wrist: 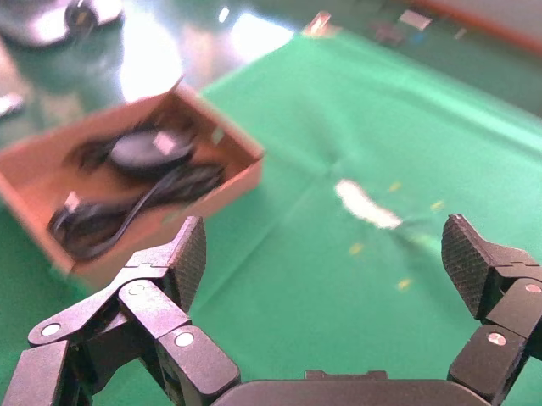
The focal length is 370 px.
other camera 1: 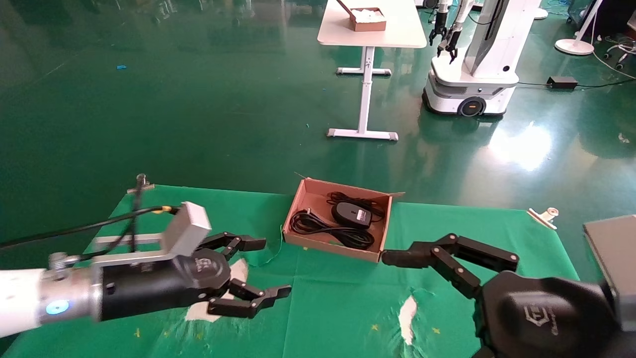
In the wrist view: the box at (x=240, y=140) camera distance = 43 cm.
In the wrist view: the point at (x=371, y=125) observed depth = 52 cm.
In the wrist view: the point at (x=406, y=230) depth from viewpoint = 42 cm.
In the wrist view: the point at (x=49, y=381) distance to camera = 8 cm.
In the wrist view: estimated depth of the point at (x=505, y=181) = 47 cm.
